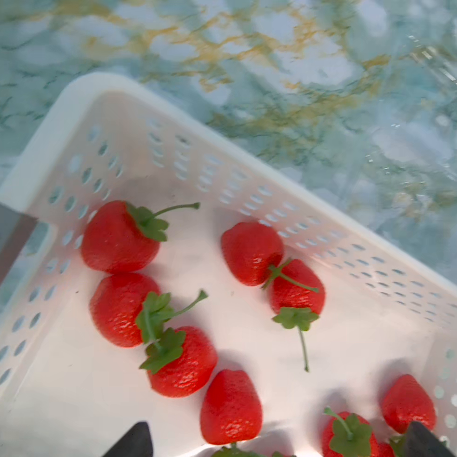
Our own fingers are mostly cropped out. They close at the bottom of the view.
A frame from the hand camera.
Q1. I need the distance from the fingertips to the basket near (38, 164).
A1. ~127mm

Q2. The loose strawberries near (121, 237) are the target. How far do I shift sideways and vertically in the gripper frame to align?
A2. Left 84mm, then up 21mm

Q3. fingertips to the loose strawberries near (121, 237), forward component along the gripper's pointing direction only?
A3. ~99mm

